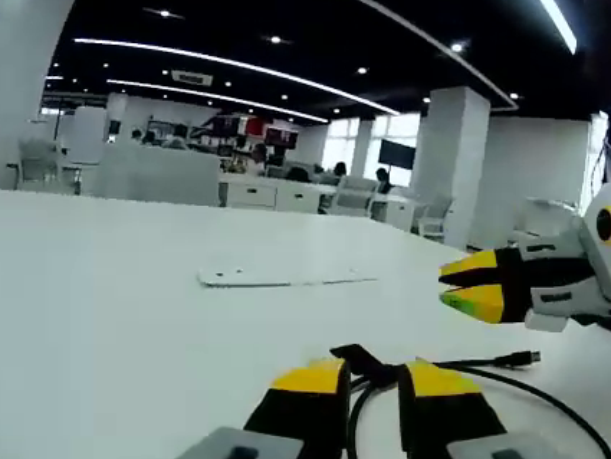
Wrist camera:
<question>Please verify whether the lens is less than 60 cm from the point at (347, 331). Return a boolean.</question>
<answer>true</answer>
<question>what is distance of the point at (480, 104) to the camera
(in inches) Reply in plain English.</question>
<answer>Along the camera's viewing axis, the point at (480, 104) is 152.1 in out.</answer>
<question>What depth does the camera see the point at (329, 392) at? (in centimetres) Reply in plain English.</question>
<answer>The point at (329, 392) sits 8.5 cm from the camera.</answer>
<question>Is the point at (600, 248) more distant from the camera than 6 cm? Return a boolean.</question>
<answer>true</answer>
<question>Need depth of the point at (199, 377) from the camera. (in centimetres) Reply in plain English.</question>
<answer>The distance from the camera to the point at (199, 377) is 20.9 cm.</answer>
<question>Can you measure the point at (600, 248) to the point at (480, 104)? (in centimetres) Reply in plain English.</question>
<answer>Going straight from the point at (600, 248) to the point at (480, 104) covers 488.0 cm.</answer>
